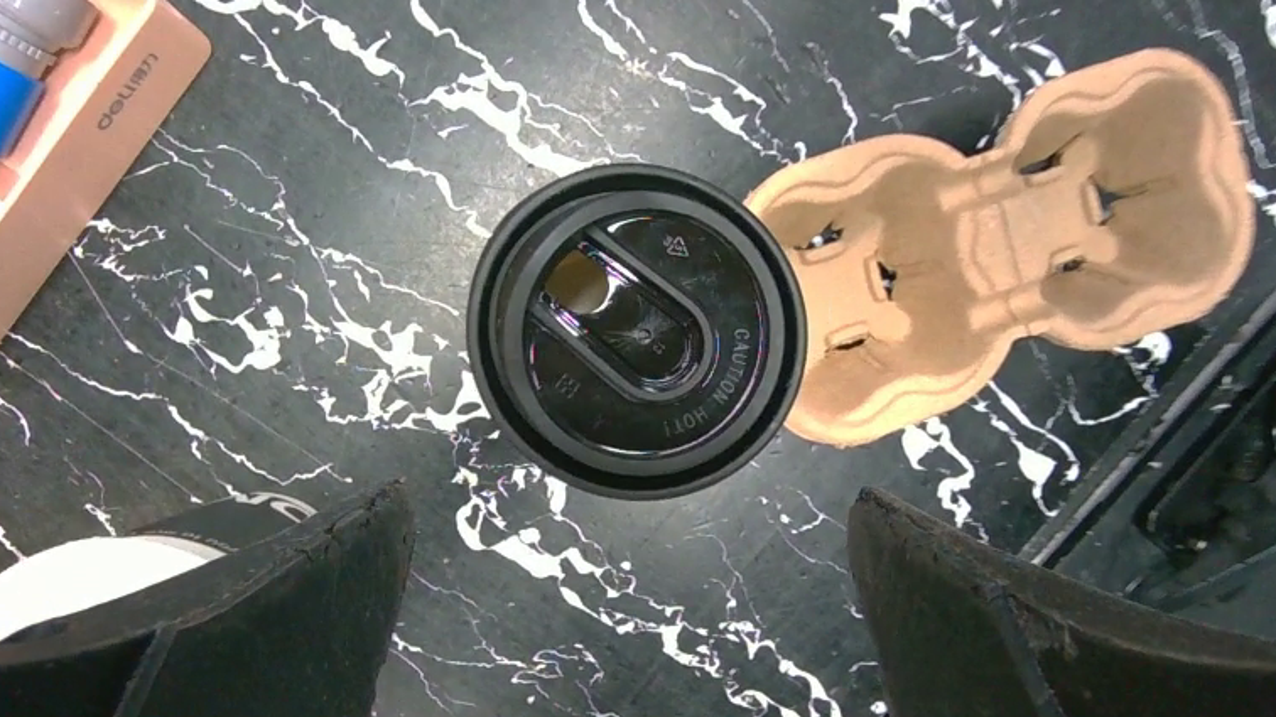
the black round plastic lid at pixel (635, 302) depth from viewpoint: 18.2 cm
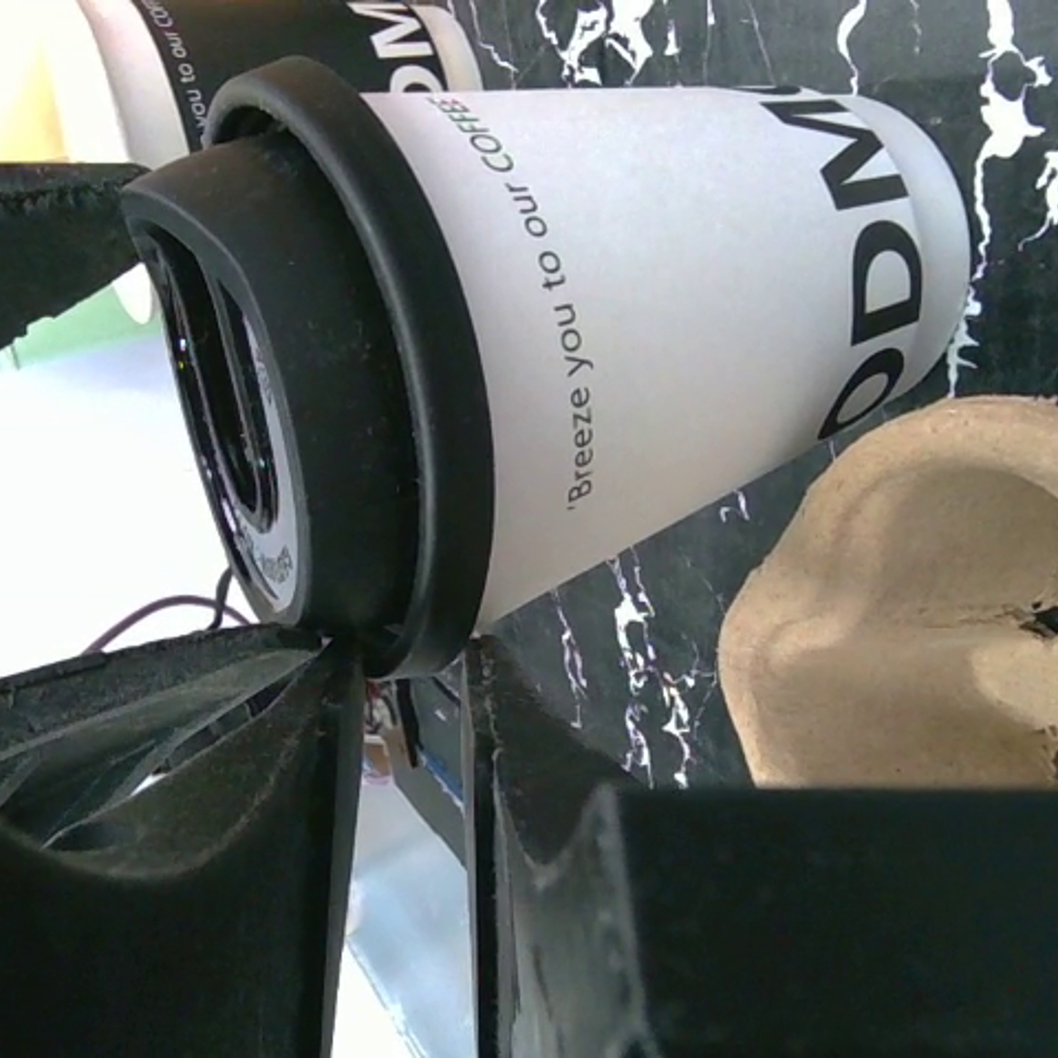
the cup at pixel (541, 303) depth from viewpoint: 11.6 cm
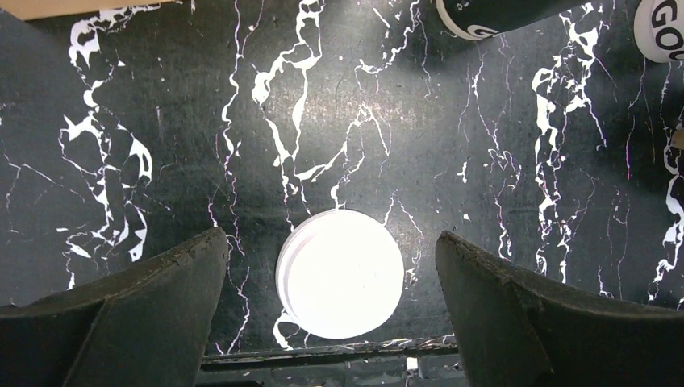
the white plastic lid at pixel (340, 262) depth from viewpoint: 23.5 cm
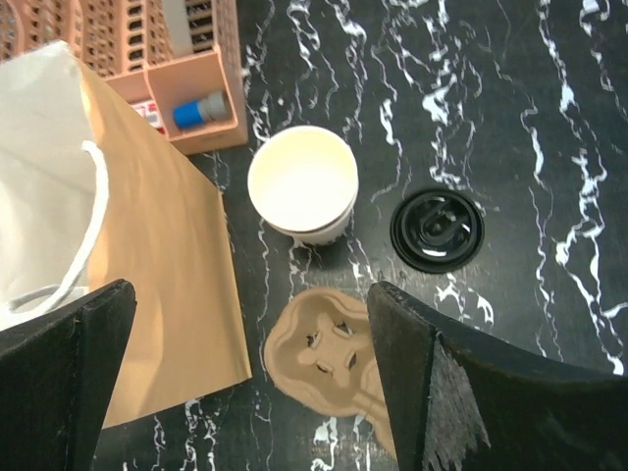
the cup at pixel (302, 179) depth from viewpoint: 34.2 cm
